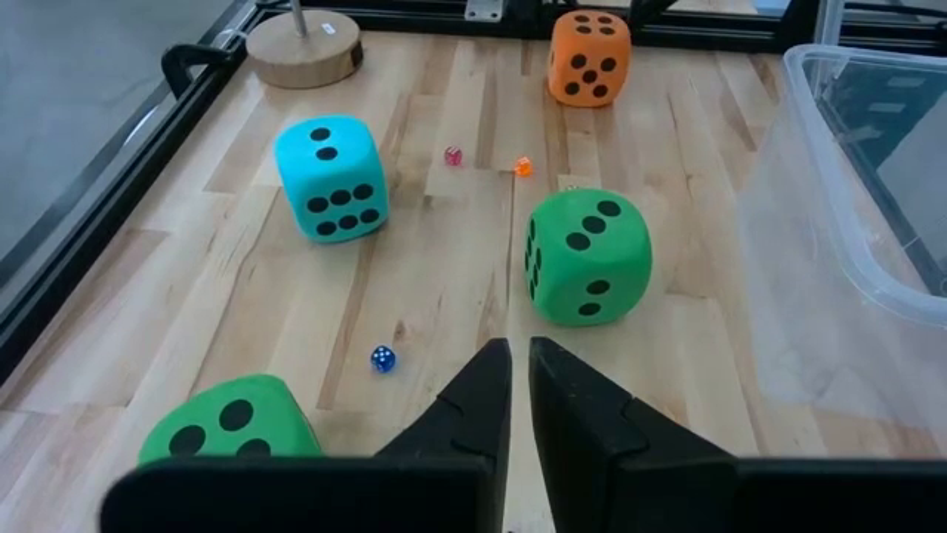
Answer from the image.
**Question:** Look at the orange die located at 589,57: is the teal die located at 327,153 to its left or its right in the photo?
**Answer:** left

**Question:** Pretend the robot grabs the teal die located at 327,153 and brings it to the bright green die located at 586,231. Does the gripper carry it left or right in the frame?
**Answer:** right

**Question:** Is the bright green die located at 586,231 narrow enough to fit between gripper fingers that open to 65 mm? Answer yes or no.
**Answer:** no

